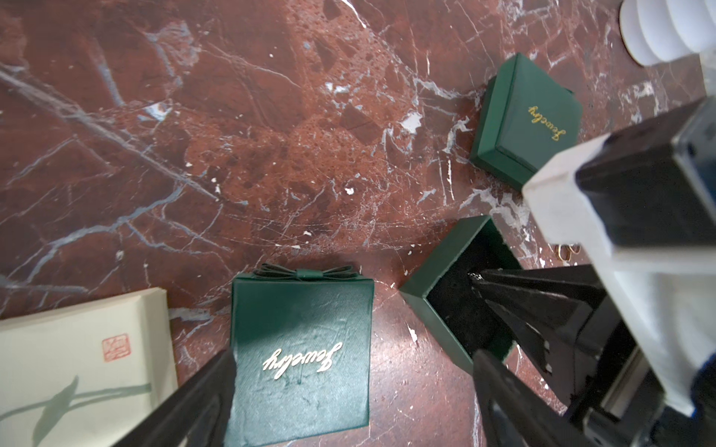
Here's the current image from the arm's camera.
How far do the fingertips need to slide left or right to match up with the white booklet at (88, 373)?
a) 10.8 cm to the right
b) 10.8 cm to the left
b
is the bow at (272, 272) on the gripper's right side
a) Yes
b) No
b
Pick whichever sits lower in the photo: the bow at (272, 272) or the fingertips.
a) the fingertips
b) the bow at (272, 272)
a
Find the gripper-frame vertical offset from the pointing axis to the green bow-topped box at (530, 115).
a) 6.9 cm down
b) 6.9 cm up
b
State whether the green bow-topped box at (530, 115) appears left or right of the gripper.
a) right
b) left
a
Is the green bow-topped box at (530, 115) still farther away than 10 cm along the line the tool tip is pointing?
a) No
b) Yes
b
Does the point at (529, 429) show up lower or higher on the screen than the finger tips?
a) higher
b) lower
b
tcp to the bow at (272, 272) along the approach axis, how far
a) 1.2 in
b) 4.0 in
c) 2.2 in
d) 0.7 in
c
